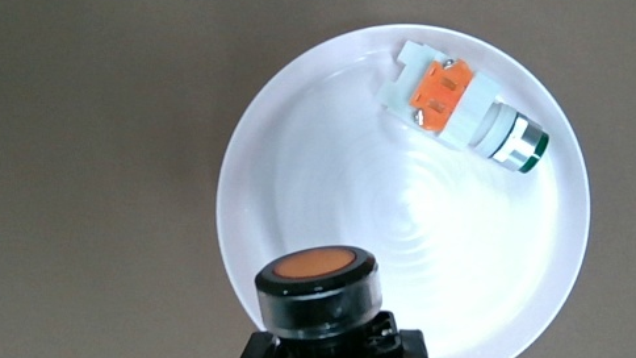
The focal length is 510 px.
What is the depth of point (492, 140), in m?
0.239
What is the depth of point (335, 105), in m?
0.258
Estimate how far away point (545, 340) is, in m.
0.274
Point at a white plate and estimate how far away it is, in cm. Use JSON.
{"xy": [476, 242], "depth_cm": 26.5}
